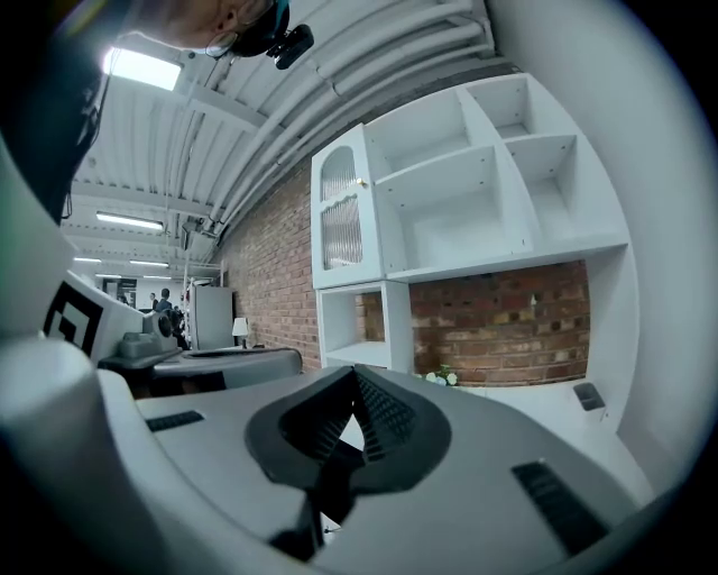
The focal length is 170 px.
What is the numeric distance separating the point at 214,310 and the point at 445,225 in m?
2.505

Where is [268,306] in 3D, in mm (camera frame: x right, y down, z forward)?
(-856, 220, 1497)

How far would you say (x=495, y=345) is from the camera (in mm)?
544

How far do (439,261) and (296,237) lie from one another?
3.566 feet

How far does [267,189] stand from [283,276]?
1.220 meters

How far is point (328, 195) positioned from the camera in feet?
2.127

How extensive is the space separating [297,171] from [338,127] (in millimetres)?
548

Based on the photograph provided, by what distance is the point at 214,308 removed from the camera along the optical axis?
1.750 meters

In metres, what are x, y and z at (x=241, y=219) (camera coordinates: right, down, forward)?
(-1.761, -0.957, 2.175)

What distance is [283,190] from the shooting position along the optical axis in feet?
4.939

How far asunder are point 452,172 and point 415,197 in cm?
17.5

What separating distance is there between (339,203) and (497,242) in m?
0.607

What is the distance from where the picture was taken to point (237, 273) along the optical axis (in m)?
2.063

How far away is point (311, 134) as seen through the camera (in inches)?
42.75

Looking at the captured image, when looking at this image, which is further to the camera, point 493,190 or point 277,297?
point 277,297

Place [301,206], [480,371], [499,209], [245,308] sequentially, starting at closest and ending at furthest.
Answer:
[499,209] → [480,371] → [301,206] → [245,308]

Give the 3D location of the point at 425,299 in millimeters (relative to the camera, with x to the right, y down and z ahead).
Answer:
(299, 73, 721)

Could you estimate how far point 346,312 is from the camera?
0.761 m

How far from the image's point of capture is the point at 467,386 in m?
0.583

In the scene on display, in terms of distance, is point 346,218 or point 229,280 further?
point 229,280

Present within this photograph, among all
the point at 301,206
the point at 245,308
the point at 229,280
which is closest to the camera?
the point at 301,206

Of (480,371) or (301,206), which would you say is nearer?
(480,371)

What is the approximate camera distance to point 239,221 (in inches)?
87.64
